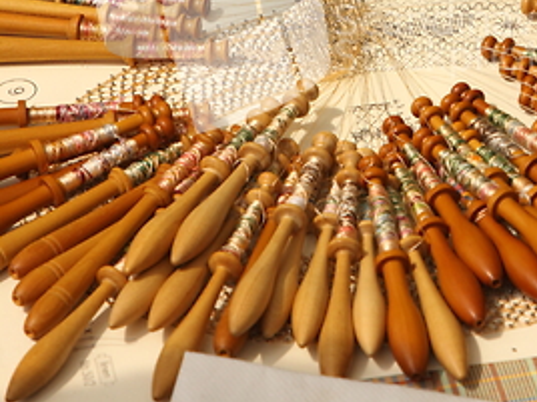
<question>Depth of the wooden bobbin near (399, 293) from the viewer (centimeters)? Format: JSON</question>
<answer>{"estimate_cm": 82.4}</answer>
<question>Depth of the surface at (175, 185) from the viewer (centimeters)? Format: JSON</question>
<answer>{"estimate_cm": 88.7}</answer>
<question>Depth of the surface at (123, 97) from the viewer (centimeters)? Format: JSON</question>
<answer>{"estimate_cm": 95.6}</answer>
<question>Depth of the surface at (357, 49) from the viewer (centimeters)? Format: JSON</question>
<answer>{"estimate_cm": 98.9}</answer>
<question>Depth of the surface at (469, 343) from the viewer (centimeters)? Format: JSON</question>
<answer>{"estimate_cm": 82.4}</answer>
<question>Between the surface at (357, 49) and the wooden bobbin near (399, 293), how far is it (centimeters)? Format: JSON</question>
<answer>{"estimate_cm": 20.1}</answer>
